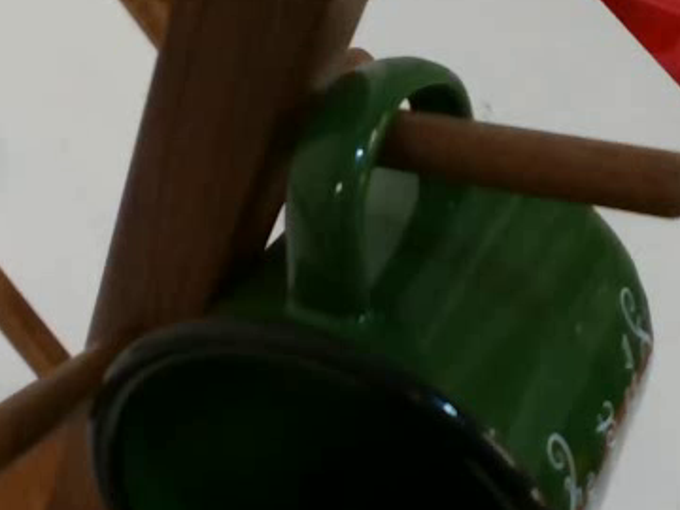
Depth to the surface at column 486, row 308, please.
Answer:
18.5 cm from the camera.
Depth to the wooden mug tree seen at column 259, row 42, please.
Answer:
17.3 cm from the camera.
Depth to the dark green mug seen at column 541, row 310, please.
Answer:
19.1 cm from the camera.
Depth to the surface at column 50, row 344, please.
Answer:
28.4 cm from the camera.
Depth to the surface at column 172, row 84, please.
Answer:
18.6 cm from the camera.
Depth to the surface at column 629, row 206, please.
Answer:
16.1 cm from the camera.
